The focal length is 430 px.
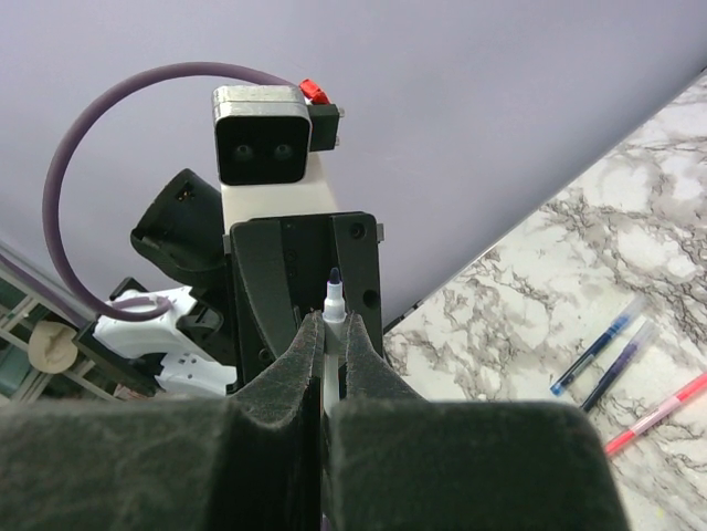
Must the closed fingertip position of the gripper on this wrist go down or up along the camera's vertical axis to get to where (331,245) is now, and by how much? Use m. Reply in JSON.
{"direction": "up", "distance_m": 0.030}

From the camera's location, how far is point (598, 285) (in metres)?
0.520

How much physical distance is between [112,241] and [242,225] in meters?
0.540

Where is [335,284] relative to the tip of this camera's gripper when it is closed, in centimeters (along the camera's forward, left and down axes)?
(-0.9, 0.1, -1.4)

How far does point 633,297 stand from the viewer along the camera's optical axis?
1.572 ft

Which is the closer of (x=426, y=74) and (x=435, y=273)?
(x=426, y=74)

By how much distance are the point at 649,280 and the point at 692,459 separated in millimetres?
201

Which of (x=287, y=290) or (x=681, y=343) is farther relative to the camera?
(x=681, y=343)

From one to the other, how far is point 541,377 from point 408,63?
1.489ft

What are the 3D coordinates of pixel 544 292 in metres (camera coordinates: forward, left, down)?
(0.569, -0.247, 0.032)

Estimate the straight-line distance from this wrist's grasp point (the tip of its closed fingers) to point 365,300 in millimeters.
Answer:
46

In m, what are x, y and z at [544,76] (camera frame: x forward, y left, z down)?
(0.659, -0.287, -0.294)

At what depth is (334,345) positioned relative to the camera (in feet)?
0.379

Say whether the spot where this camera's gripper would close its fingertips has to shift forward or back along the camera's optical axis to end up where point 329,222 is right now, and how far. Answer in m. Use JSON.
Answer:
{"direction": "forward", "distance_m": 0.053}

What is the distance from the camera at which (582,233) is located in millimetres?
594

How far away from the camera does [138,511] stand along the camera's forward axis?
0.093 ft

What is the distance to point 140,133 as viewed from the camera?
576 millimetres

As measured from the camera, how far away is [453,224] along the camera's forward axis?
732 mm

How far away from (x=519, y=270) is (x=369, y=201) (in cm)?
24.9

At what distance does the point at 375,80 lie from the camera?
0.613 metres

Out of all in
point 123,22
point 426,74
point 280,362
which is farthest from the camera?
point 426,74

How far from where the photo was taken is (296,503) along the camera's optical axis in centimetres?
6.1

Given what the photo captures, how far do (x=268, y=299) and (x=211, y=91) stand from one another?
49.0cm

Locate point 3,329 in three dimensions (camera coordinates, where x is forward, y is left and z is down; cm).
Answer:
(204.5, 168.9, 28.9)

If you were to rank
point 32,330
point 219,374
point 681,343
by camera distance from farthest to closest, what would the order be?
1. point 32,330
2. point 219,374
3. point 681,343

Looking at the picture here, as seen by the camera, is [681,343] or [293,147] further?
[681,343]
